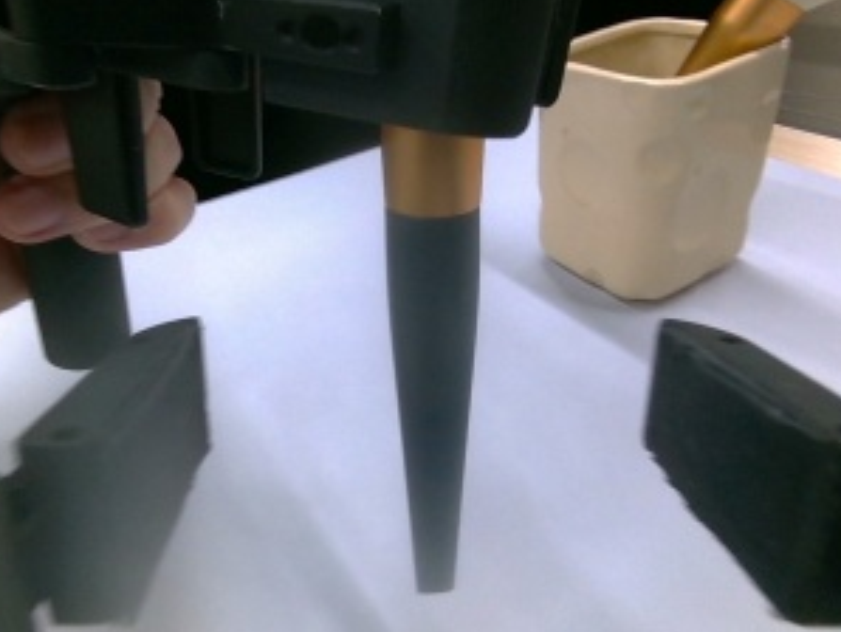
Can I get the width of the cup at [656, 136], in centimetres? Something like 9.8 centimetres.
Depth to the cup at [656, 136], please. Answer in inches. Maybe 9.5 inches.
